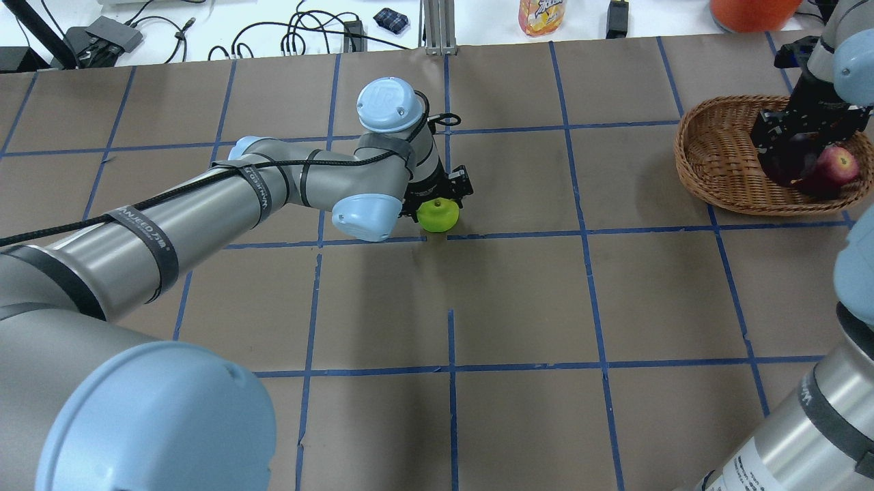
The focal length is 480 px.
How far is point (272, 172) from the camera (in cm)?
55.3
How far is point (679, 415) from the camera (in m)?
0.74
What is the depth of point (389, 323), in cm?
82.6
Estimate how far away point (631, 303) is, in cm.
81.5
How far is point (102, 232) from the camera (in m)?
0.37
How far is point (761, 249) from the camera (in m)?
0.84
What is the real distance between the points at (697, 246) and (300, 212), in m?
0.74
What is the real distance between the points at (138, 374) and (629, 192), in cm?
85.4
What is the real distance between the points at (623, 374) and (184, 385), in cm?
69.2
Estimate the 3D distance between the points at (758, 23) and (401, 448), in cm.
119.6
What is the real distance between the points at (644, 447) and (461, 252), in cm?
42.5
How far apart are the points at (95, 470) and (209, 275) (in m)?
0.73
